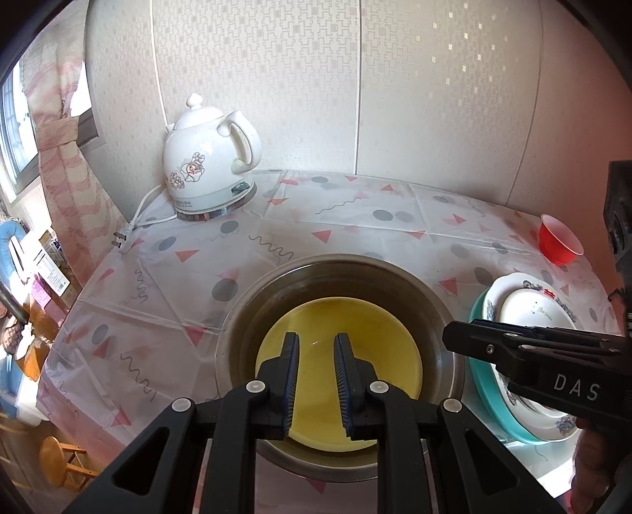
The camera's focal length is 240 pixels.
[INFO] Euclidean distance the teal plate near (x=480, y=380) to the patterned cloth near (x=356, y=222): 26 cm.
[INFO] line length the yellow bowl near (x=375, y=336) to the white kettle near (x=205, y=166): 31 cm.
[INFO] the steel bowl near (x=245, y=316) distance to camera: 18 cm.
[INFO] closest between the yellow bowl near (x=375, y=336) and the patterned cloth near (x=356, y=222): The yellow bowl.
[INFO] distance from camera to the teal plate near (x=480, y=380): 16 cm.
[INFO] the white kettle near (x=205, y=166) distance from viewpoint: 30 cm.
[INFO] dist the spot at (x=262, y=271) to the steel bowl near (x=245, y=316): 10 cm.
